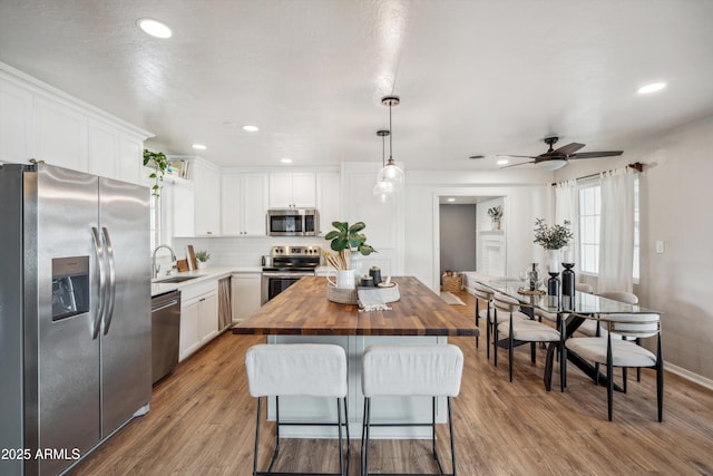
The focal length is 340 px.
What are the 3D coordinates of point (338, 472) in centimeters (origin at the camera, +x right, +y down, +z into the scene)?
(-11, 137, 197)

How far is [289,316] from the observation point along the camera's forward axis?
2.06 m

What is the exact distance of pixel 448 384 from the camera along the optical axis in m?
1.70

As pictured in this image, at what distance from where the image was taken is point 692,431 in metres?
2.35

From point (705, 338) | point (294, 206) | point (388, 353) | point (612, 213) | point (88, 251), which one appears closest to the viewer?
point (388, 353)

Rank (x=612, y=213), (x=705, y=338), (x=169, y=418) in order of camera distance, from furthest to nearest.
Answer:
(x=612, y=213)
(x=705, y=338)
(x=169, y=418)

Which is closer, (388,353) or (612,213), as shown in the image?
(388,353)

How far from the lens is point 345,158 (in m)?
4.74

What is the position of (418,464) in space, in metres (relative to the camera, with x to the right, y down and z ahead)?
(0.37, 1.36, 2.02)

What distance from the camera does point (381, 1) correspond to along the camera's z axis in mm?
1515

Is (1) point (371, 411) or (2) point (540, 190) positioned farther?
(2) point (540, 190)

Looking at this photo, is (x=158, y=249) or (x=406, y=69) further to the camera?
(x=158, y=249)

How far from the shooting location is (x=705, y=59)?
6.75 ft

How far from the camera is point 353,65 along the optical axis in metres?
2.10

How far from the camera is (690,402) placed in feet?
9.07

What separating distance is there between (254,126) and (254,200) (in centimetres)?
208

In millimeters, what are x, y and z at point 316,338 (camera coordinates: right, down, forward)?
(-271, 687, 2309)

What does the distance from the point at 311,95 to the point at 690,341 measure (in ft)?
13.7

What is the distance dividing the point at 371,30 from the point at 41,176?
1878 mm

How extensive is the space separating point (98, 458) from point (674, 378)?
4816 mm

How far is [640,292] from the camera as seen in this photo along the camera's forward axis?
386 centimetres

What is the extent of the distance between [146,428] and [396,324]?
203 cm

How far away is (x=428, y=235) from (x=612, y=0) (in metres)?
4.51
